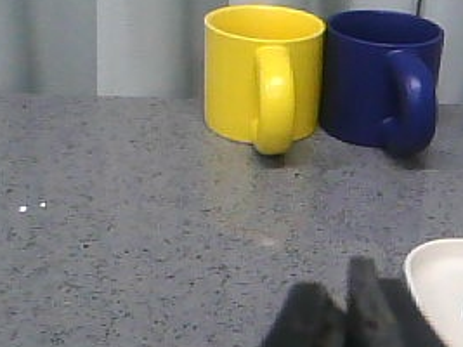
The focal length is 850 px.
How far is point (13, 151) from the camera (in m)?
0.584
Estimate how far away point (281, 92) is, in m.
0.562
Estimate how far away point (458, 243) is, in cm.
49.2
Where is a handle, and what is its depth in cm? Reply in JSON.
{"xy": [274, 134], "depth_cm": 57.2}
